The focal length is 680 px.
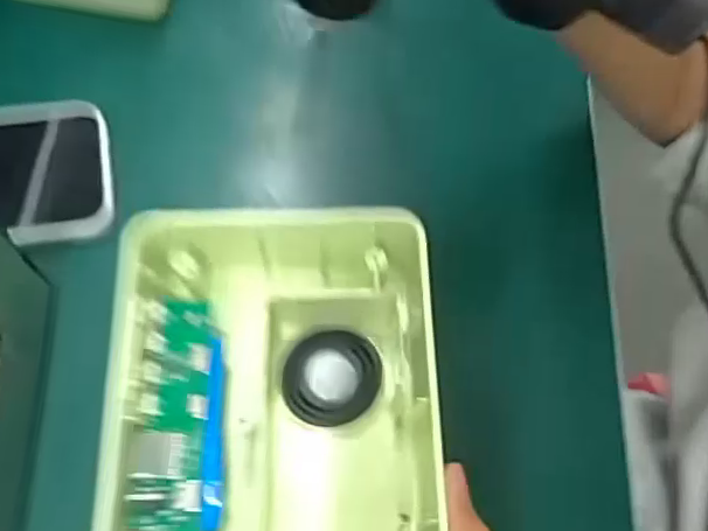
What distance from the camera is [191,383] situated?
240mm

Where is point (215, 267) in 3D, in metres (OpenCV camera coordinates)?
(-0.056, 0.001, 0.279)

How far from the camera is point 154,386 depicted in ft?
0.78

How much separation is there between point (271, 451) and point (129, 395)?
0.07 m

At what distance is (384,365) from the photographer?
26.6 centimetres

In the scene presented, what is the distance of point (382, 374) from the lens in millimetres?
265

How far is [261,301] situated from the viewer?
279mm

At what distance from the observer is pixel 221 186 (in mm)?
391

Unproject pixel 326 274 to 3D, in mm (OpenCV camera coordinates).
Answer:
(-11, 4, 281)

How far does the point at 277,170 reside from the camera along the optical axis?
387mm

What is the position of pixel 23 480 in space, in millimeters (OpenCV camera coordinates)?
(-150, 98, 312)

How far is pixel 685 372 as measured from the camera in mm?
364

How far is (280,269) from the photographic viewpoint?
11.03 inches
